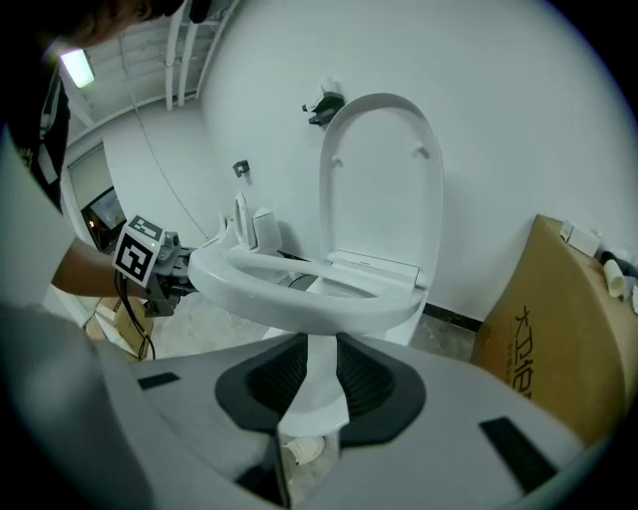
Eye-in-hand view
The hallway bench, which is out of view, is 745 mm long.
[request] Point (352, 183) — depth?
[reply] 458 millimetres
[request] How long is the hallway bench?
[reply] The hallway bench is 745 mm long.
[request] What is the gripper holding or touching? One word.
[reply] Seat
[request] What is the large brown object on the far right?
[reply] A cardboard box
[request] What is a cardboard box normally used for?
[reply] Packing and storing things
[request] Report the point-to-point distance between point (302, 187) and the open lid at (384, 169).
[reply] 680 millimetres
